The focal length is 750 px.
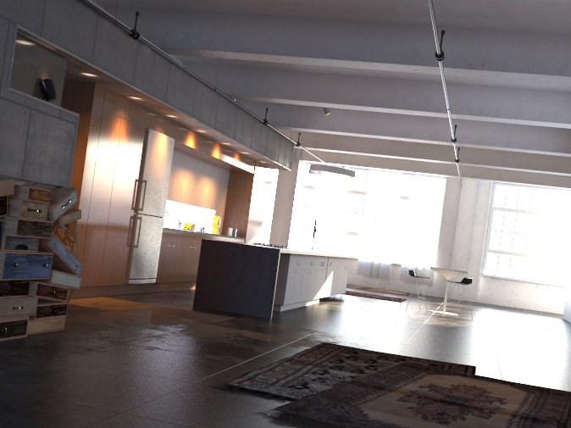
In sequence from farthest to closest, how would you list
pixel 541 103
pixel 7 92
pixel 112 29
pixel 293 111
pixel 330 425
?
pixel 293 111, pixel 541 103, pixel 112 29, pixel 7 92, pixel 330 425

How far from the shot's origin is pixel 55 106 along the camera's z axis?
7.76 metres

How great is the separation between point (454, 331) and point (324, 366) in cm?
582

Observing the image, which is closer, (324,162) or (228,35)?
(228,35)

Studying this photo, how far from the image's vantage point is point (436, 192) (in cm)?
2332

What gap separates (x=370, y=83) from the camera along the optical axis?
491 inches

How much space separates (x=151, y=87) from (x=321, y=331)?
3.84 meters

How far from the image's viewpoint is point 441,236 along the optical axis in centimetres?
2319

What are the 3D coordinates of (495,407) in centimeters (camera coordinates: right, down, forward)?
(159, 146, 559)

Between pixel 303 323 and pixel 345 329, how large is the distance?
0.57 m

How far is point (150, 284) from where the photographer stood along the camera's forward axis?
11.8m

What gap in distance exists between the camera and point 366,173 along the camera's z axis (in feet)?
78.8

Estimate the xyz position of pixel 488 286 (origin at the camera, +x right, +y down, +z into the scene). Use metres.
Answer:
(6.25, 2.22, 22.92)

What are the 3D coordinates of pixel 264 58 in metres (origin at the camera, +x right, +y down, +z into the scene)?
(-0.28, -2.08, 10.16)

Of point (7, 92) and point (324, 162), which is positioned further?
point (324, 162)

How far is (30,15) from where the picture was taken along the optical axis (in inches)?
284

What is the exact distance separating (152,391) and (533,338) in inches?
363

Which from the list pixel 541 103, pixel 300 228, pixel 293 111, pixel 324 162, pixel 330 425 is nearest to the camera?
pixel 330 425

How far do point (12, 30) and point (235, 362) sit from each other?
11.9 feet

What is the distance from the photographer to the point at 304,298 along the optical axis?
41.8ft

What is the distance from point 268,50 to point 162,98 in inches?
61.9

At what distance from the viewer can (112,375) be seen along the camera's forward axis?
5.13 metres

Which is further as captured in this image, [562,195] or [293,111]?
[562,195]
